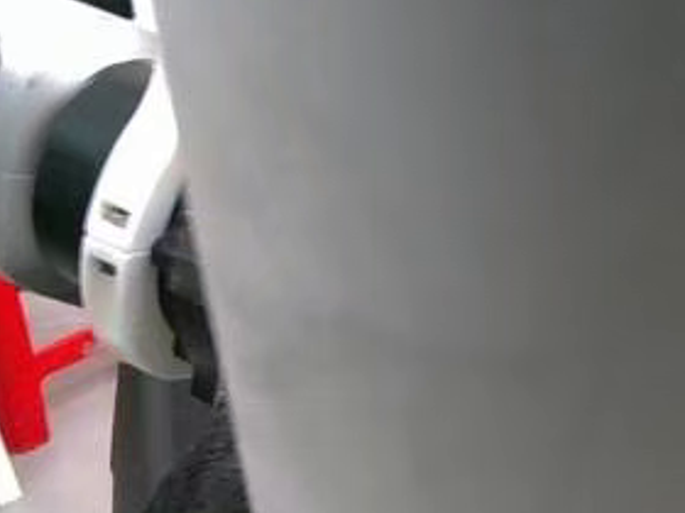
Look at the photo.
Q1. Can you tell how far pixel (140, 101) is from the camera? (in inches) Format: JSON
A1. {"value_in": 8.1}

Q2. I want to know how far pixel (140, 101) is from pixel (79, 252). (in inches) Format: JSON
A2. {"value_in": 1.3}

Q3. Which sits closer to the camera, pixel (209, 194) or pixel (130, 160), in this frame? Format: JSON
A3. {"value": "pixel (209, 194)"}

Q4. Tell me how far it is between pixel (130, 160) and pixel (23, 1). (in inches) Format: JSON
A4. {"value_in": 2.1}

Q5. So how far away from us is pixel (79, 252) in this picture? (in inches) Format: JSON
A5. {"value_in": 8.4}

